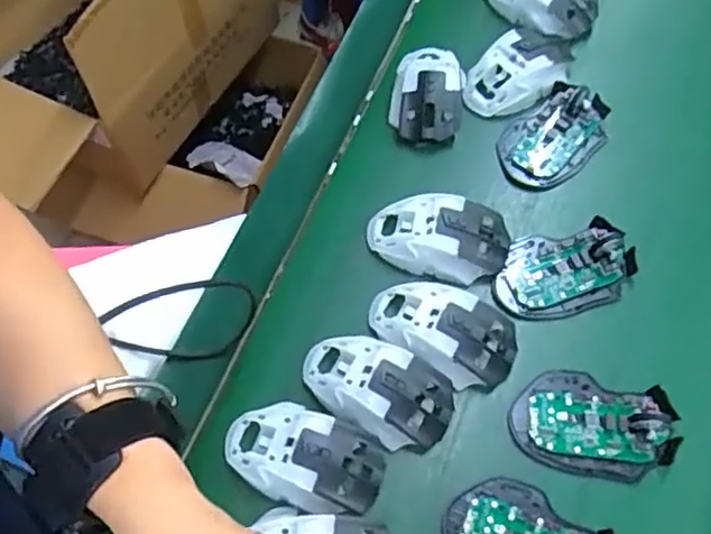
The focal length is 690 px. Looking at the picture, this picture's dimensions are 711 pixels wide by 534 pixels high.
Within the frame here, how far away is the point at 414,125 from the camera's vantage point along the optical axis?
628 millimetres

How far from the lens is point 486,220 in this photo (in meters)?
0.570

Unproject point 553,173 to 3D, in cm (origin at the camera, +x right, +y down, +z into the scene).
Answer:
(17.6, -8.3, 61.2)

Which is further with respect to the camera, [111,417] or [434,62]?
[434,62]

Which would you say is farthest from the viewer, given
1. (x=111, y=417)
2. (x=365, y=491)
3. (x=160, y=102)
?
(x=160, y=102)

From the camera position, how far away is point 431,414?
1.670ft

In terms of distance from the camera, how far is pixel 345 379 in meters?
0.503

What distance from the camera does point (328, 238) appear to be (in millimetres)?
599

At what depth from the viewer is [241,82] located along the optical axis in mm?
1525

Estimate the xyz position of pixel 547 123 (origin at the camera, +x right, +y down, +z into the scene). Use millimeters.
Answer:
(174, -129, 624)

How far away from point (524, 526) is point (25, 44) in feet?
4.126

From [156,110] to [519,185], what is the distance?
31.03 inches

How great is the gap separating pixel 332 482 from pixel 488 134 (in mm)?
337

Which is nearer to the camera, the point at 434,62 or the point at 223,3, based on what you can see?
the point at 434,62

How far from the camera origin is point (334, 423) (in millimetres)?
487

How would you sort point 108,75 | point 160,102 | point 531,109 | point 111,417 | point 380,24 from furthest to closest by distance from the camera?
point 160,102, point 108,75, point 380,24, point 531,109, point 111,417

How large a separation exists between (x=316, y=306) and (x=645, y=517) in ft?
0.940

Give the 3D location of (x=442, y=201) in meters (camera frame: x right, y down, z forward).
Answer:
(0.071, -0.054, 0.565)

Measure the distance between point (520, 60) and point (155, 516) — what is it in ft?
1.707

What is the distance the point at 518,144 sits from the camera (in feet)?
2.027

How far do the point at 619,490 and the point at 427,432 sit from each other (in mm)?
140

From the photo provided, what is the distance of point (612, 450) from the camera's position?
49.4 centimetres

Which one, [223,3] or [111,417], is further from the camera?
[223,3]
